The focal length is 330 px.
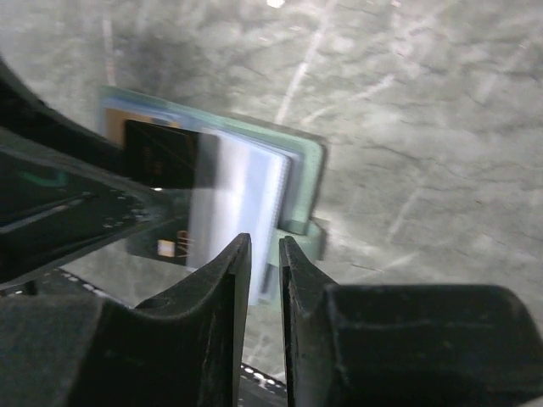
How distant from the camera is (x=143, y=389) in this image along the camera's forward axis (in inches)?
1.67

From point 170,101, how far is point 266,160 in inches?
3.11

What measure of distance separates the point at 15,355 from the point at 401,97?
0.483 ft

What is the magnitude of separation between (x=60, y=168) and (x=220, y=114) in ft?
0.28

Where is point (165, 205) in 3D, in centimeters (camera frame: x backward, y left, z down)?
(-16.0, 5.4, 0.2)

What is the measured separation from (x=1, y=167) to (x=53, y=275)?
24.0 centimetres

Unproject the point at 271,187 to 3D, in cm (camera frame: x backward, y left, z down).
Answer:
(-16.8, 0.3, -0.7)

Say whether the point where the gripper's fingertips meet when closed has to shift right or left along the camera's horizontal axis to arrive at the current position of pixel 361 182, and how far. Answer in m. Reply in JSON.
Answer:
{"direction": "right", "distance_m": 0.043}

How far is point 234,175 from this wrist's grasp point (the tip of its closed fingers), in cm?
4.7

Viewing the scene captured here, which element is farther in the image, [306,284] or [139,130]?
[139,130]

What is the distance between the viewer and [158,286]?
25.3cm

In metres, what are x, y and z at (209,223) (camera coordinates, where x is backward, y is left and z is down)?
(-0.197, 0.041, 0.013)

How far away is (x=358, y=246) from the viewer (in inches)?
6.66

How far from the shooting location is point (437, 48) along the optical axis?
0.430 ft

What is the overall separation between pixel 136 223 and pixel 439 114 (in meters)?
0.14

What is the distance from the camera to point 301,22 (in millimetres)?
152

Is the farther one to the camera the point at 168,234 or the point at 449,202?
the point at 168,234

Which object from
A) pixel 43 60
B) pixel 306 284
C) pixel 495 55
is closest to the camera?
pixel 306 284

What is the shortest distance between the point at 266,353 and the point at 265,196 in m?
0.11

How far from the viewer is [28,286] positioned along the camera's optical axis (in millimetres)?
340

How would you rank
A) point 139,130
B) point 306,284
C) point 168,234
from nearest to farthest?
point 306,284, point 139,130, point 168,234

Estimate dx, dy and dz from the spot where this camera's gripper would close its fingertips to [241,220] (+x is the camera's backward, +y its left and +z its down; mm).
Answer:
(-35, 17, -6)

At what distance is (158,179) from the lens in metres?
0.18

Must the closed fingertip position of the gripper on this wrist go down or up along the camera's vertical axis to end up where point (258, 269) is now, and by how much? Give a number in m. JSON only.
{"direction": "down", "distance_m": 0.021}

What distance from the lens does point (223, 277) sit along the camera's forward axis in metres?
0.09

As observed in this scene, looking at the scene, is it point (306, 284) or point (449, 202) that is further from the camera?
point (449, 202)

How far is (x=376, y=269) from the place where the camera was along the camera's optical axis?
168mm
